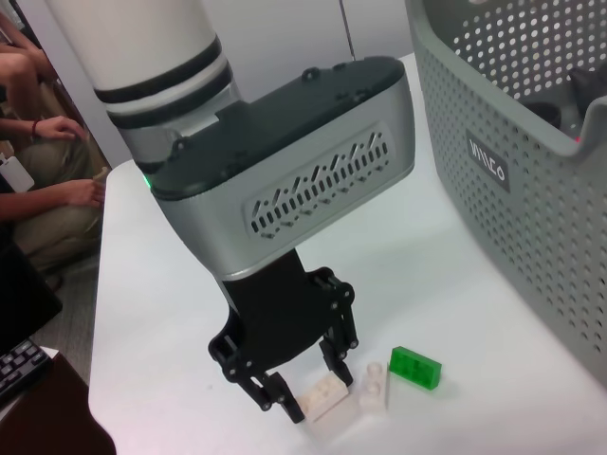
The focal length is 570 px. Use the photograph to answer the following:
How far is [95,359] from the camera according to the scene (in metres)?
0.468

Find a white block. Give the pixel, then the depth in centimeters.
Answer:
(321, 395), 37.7 centimeters

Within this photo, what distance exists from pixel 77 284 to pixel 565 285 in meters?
1.826

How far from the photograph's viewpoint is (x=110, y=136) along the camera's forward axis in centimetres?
86.6

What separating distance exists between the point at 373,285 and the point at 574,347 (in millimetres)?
151

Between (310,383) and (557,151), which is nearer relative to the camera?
(557,151)

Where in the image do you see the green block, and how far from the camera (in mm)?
(414, 367), 365 mm

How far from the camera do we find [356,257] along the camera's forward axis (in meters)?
0.472

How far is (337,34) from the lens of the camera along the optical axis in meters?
0.792

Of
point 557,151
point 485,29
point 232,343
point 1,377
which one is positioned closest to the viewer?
point 557,151

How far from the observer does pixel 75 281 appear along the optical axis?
1915 millimetres

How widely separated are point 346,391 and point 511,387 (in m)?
0.101

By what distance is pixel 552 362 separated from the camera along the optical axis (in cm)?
35.2

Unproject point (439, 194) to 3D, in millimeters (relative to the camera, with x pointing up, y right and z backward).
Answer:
(32, 114, -504)

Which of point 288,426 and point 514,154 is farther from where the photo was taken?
point 288,426

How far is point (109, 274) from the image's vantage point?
550mm

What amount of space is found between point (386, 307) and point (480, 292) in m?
0.067

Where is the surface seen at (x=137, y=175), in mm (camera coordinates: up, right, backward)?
(66, -203, -684)

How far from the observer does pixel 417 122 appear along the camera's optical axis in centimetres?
60.5
